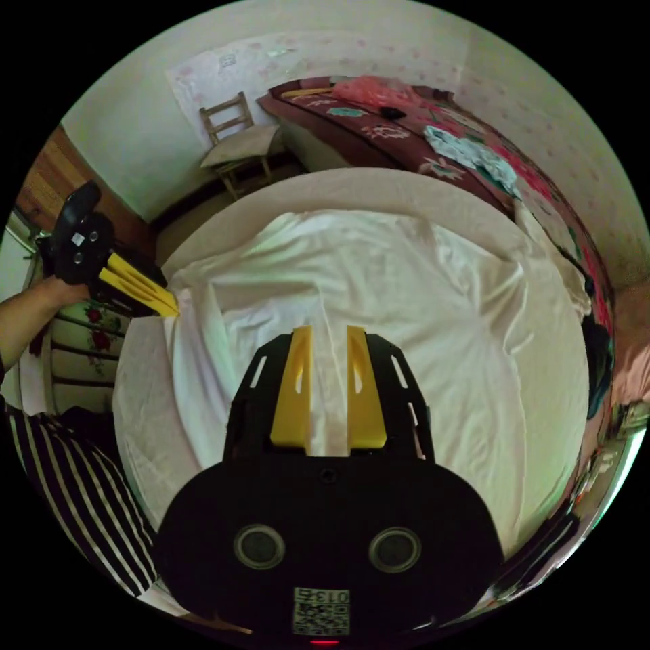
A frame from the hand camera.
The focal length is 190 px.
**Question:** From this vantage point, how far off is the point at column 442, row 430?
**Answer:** 0.18 metres

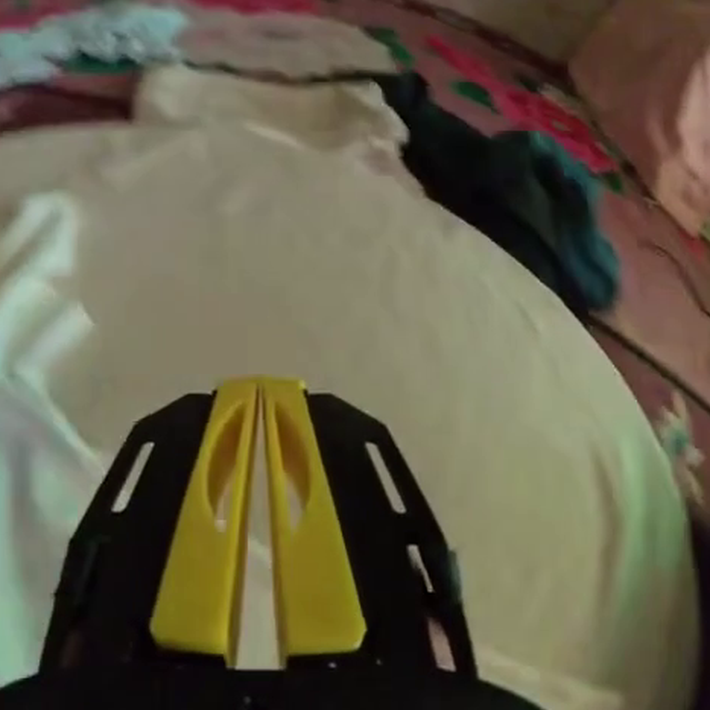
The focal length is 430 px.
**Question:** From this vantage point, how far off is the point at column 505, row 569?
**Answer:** 0.26 metres

